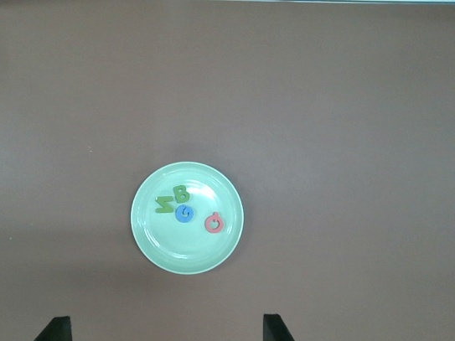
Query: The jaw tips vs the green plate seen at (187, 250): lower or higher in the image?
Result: lower
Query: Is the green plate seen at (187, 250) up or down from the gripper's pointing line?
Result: down
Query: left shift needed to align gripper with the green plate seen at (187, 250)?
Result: no
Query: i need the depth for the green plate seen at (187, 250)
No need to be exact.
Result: ~23 inches
